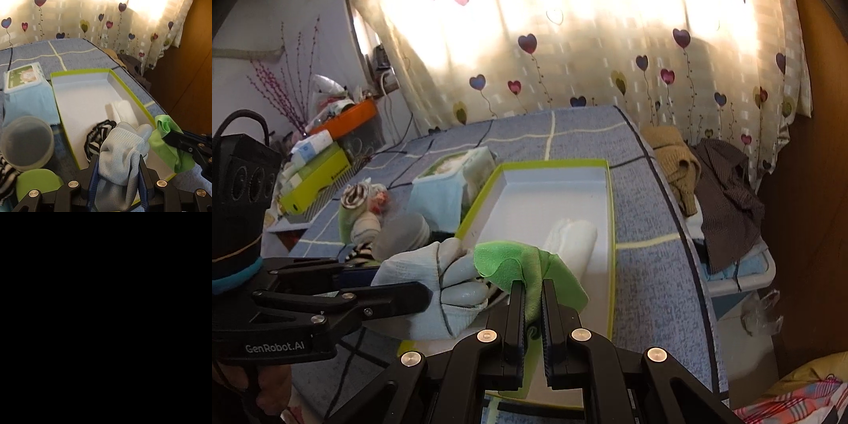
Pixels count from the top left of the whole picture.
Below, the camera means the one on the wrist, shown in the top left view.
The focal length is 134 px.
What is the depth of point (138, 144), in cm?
11.2
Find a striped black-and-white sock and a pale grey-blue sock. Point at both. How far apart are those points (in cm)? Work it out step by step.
Striped black-and-white sock: pixel (98, 137), depth ≈ 19.4 cm
Pale grey-blue sock: pixel (119, 152), depth ≈ 10.3 cm
Difference in the image plane ≈ 2.8 cm
Depth difference = 19.4 − 10.3 = 9.1 cm
Straight-line distance = √(difference in the image plane² + depth difference²) = √(2.8² + 9.1²) = 9.5 cm
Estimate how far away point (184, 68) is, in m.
0.809
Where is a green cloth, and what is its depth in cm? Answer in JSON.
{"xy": [169, 150], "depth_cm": 15.7}
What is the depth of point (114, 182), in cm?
9.6
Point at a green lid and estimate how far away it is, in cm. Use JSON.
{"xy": [38, 185], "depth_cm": 10.2}
